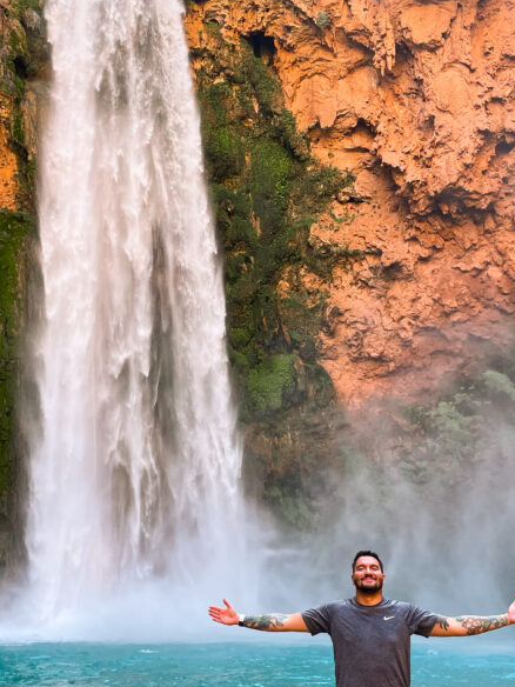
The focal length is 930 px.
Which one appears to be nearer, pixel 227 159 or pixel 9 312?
pixel 9 312

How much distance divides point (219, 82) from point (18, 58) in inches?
209

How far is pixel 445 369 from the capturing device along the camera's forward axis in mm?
24055

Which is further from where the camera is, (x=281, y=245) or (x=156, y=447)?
(x=281, y=245)

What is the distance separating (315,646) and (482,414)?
8.23 m

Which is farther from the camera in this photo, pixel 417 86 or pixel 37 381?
pixel 417 86

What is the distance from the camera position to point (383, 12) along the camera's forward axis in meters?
24.7

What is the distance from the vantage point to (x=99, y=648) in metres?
14.7

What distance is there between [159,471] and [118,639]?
465 cm

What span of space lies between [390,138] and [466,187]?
231 cm

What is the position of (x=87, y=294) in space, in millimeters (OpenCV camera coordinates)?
(-3748, -1075, 20289)

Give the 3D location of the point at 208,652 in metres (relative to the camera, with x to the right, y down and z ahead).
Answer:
(-0.79, 5.02, 14.91)

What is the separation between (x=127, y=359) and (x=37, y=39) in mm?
8373

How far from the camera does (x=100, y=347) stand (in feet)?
65.5

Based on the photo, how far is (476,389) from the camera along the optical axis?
23.3 m

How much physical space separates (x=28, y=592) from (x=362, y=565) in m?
15.2

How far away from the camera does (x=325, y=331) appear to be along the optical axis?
24.0m

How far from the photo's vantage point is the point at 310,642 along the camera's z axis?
708 inches

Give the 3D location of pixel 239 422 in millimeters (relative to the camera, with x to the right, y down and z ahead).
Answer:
(-439, 1886, 21980)

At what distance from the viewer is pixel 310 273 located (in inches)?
952

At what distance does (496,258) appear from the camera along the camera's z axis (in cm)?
2447
